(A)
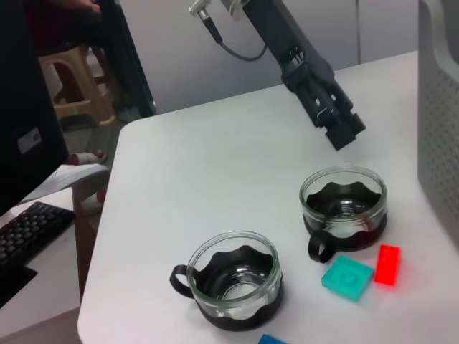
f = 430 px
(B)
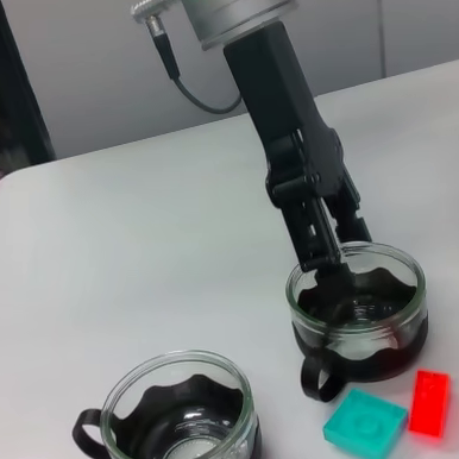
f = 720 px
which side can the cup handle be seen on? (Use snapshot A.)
right
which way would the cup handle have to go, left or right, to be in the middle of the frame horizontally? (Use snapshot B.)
left
